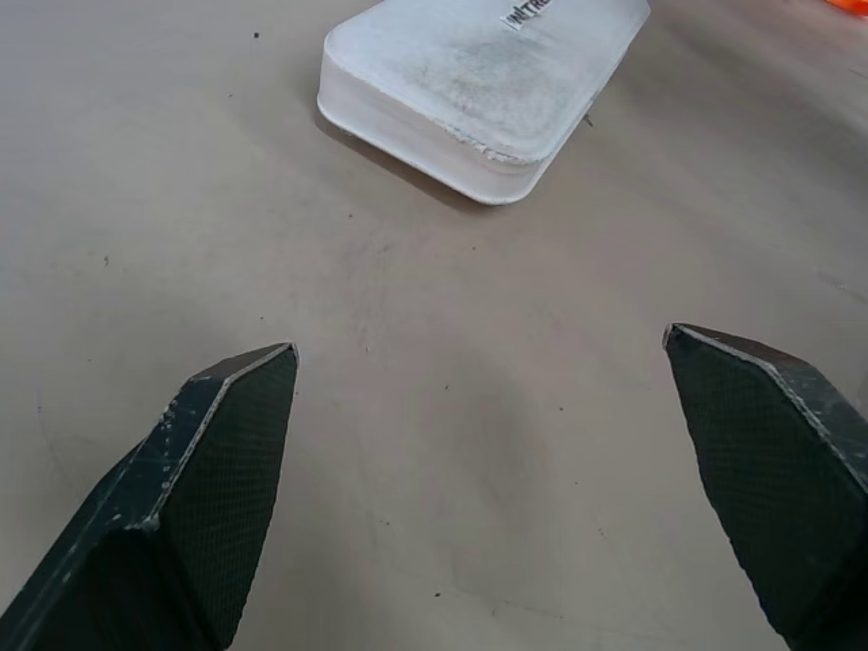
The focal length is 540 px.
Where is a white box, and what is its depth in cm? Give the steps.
Position in the image: (480, 73)
Edge pixels: (318, 102), (593, 102)
Size in pixels = 593 - 318 = 275 px
True size ~ 9.6 cm
Depth = focal length * true size / size in pixels = 540 * 9.6 / 275 = 18.9 cm
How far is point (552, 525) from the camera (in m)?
0.130
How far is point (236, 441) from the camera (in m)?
0.073
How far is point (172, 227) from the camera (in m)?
0.146
